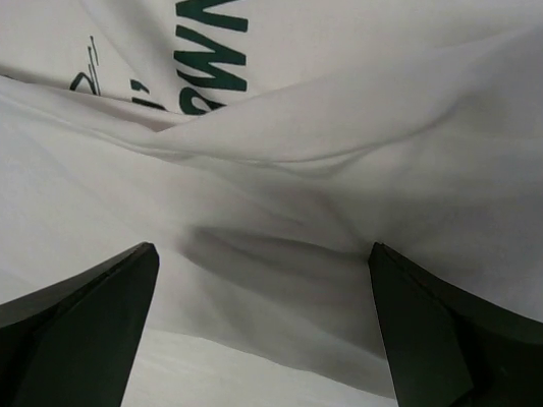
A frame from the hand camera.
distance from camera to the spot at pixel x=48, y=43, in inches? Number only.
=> 6.4
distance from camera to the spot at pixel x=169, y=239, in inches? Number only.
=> 6.8
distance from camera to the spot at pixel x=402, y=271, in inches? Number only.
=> 4.5
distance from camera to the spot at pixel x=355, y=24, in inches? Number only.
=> 4.6
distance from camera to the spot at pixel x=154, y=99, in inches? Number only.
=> 5.9
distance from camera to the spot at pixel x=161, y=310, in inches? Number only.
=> 7.7
